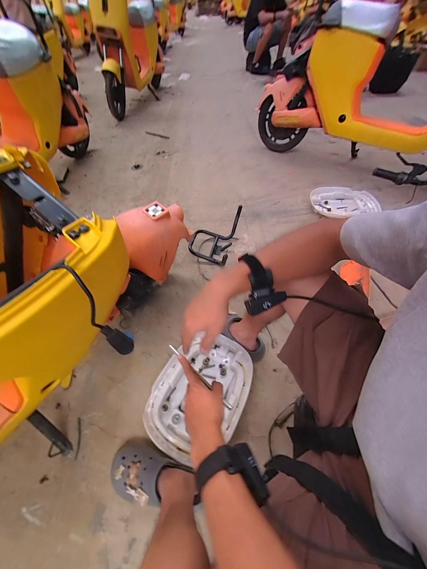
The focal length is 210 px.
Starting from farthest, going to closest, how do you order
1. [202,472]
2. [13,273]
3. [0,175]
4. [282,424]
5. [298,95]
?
[298,95]
[282,424]
[13,273]
[0,175]
[202,472]

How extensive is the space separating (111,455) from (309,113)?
209.3cm

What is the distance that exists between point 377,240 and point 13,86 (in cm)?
162.6

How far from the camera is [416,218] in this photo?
245 mm

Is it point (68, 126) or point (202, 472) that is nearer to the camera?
point (202, 472)

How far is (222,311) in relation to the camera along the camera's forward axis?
1.114 ft

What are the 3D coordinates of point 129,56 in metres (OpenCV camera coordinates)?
(-0.718, -1.947, 1.796)

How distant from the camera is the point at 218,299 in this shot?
330mm

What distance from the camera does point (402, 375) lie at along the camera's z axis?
0.760ft

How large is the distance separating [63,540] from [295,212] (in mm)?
1506

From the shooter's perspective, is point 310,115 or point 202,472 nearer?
point 202,472

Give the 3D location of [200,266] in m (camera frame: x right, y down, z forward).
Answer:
(-0.060, -0.084, 0.986)

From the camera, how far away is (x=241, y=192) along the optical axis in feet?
4.417

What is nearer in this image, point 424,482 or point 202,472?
point 424,482

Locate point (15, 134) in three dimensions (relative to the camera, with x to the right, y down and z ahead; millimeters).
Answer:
(-1111, -842, 1180)

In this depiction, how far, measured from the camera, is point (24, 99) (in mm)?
1051

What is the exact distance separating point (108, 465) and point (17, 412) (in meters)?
0.286

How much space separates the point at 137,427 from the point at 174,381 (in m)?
0.163

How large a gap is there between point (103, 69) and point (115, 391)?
2579 millimetres

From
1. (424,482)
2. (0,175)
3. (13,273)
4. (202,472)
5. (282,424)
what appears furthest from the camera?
(282,424)

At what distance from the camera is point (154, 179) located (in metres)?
1.524

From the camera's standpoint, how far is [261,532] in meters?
0.210

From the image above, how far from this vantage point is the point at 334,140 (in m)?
1.793
